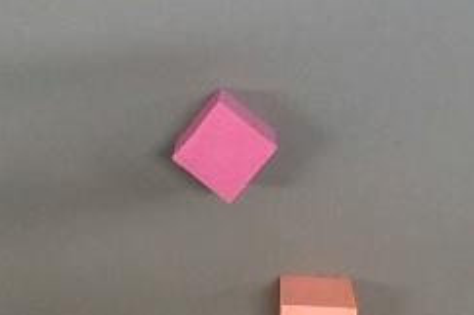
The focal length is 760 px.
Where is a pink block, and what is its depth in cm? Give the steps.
Position in the image: (228, 139)
Edges: (199, 178), (252, 113)
Size in the image = sqrt((252 - 199)**2 + (178 - 113)**2) = 84 px
True size ~ 6.6 cm
Depth = focal length * true size / size in the image = 760 * 6.6 / 84 = 59.7 cm
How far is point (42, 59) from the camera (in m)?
0.641
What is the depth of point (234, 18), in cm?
62.7
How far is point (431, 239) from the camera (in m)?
0.663
